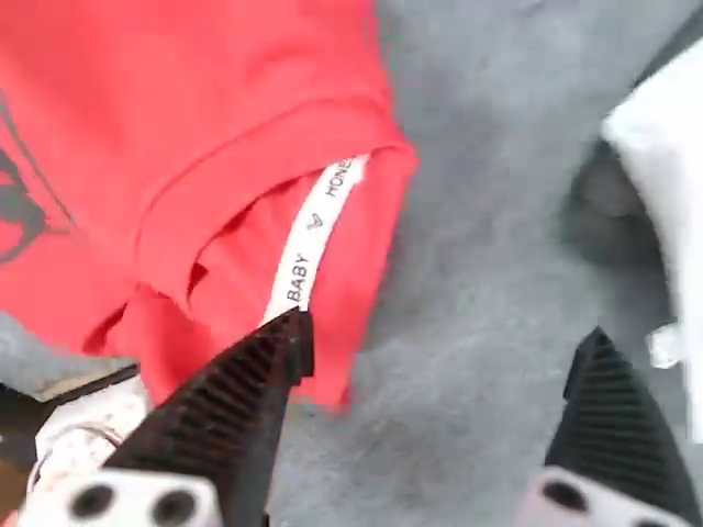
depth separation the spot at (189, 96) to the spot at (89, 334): 3.0 centimetres
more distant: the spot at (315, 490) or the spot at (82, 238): the spot at (315, 490)
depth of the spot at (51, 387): 23.7 centimetres
